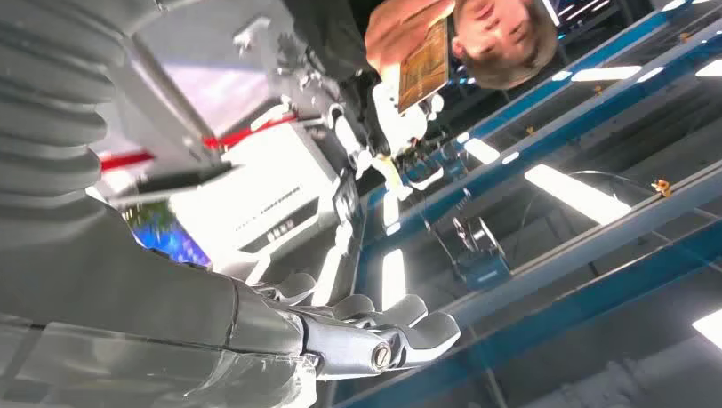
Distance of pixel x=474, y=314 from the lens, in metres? 2.309
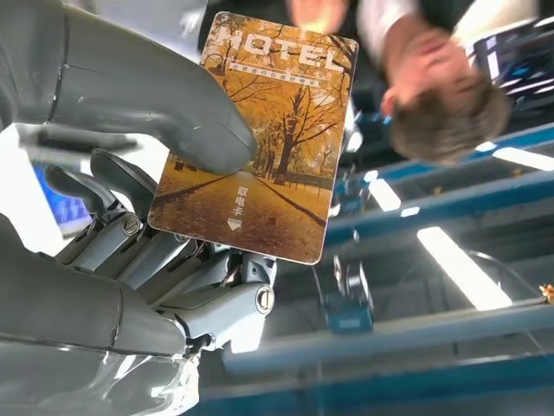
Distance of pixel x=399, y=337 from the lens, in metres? 2.221
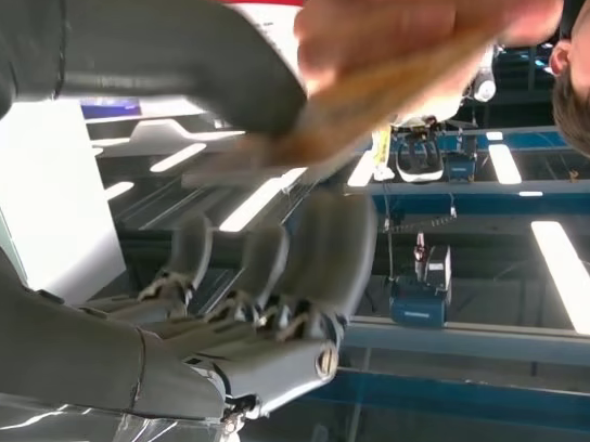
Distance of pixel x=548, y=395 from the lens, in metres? 1.913
